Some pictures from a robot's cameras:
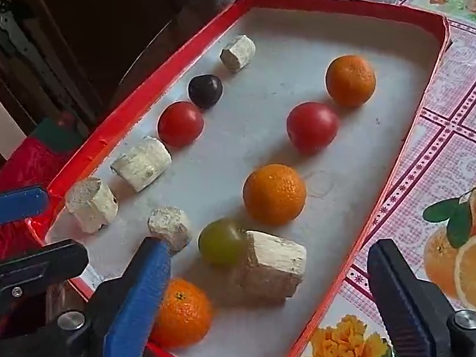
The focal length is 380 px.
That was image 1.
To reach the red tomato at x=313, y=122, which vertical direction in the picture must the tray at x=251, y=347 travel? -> Up
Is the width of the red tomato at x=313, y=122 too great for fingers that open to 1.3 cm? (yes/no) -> Yes
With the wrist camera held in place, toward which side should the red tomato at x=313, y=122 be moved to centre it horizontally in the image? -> Left
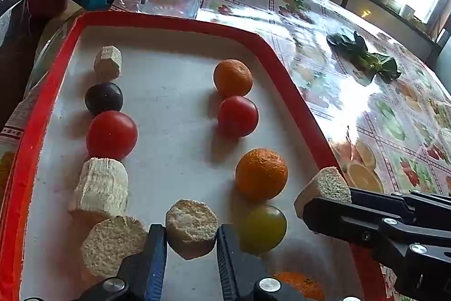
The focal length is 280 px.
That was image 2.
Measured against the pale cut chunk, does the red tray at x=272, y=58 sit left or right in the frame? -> Right
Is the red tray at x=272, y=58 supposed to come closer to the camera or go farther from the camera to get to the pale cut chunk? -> Closer
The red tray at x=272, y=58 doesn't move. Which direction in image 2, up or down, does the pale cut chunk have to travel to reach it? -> Up
